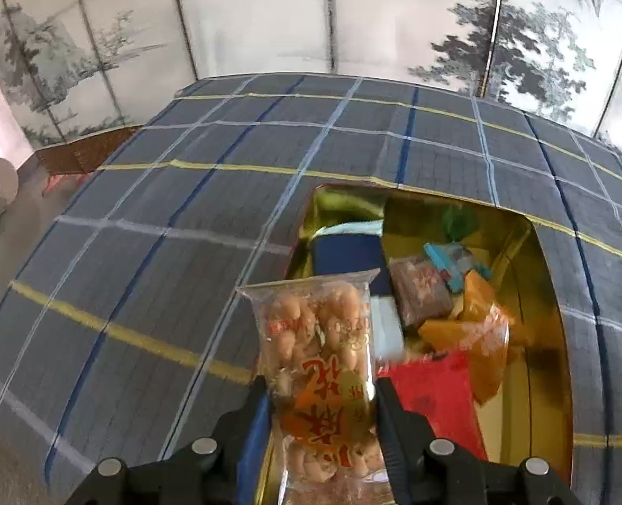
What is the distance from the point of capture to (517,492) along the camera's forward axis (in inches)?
2.02

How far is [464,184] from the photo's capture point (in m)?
0.330

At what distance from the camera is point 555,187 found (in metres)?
0.331

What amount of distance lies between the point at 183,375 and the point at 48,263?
0.860 feet

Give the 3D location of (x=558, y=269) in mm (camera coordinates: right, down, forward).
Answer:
(238, 8, 246)

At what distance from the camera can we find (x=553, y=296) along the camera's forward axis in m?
0.173

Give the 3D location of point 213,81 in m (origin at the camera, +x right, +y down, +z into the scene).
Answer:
(-0.213, -0.383, 0.622)

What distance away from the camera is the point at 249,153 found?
390mm

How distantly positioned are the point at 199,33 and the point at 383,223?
3.729ft

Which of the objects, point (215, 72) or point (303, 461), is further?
point (215, 72)

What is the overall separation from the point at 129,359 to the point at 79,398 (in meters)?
0.061

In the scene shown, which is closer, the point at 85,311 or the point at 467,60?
the point at 85,311

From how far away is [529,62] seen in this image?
2.402 feet

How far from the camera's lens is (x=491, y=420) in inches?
6.77

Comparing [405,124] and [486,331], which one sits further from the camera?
[405,124]

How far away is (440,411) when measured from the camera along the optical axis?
159mm

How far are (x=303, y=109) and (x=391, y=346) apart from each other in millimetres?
396

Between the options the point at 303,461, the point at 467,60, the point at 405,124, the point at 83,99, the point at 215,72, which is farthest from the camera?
the point at 83,99

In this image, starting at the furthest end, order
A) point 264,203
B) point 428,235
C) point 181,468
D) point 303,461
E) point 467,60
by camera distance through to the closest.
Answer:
1. point 467,60
2. point 264,203
3. point 428,235
4. point 303,461
5. point 181,468

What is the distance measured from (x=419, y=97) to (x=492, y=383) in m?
0.487

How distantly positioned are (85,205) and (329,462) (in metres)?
0.441

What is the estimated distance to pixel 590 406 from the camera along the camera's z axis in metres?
0.159

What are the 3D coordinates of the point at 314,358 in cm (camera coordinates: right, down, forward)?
(0.1, 3.6, 10.7)
